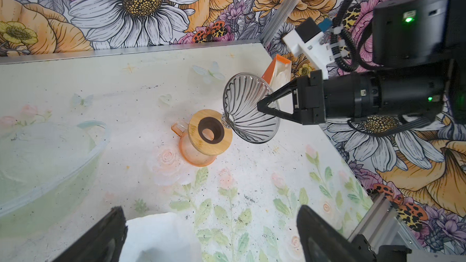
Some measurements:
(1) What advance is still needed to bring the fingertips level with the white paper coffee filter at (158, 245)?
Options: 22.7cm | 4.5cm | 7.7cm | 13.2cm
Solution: 7.7cm
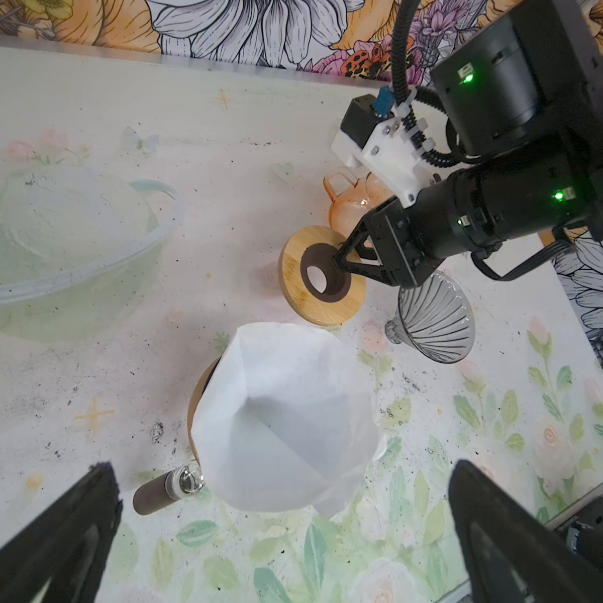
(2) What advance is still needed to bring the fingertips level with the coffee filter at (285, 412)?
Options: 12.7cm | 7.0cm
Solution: 12.7cm
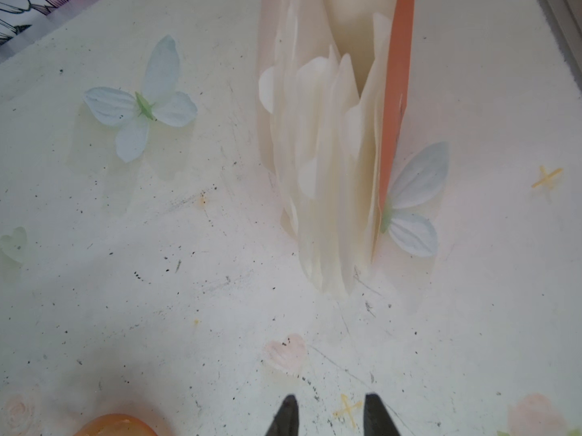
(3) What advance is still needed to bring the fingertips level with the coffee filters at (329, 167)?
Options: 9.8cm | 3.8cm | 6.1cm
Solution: 6.1cm
